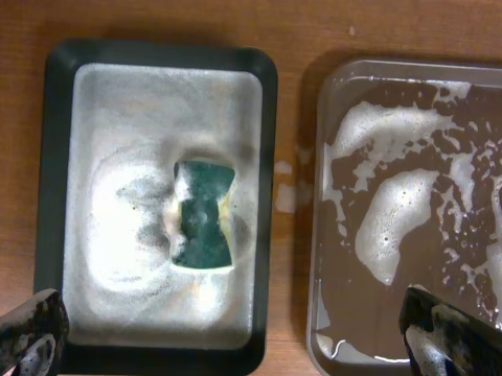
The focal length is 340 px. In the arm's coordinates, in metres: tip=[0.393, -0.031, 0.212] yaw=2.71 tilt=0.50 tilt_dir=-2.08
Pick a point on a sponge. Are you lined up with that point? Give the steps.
Sponge: at (204, 251)
Where the gripper would land: (224, 237)
Offset right in the image: about -0.016 m
Offset up in the image: about -0.011 m
Image right, in the arm's axes = (cos(yaw), sin(yaw)) = (cos(2.71), sin(2.71)) = (-0.908, 0.418)
Image up, in the arm's axes = (-sin(yaw), cos(yaw)) = (-0.418, -0.908)
Move = offset right * image right + offset up * image up = -0.016 * (-0.908, 0.418) + (-0.011) * (-0.418, -0.908) = (0.019, 0.003) m
Target = tip + move = (0.393, -0.031) + (0.019, 0.003) = (0.412, -0.028) m
Distance to move = sqrt(0.019^2 + 0.003^2) = 0.019 m
Lined up (within 0.02 m)? 0.019 < 0.02, so yes
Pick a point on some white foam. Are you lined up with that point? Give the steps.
White foam: at (398, 210)
Where the gripper would land: (224, 237)
Offset right in the image: about 0.167 m
Offset up in the image: about 0.024 m
Image right, in the arm's axes = (cos(yaw), sin(yaw)) = (cos(2.71), sin(2.71)) = (-0.908, 0.418)
Image up, in the arm's axes = (-sin(yaw), cos(yaw)) = (-0.418, -0.908)
Move = offset right * image right + offset up * image up = 0.167 * (-0.908, 0.418) + 0.024 * (-0.418, -0.908) = (-0.162, 0.048) m
Target = tip + move = (0.393, -0.031) + (-0.162, 0.048) = (0.231, 0.017) m
Distance to move = sqrt((-0.162)^2 + 0.048^2) = 0.169 m
Lined up (within 0.02 m)? 0.169 >= 0.02, so no
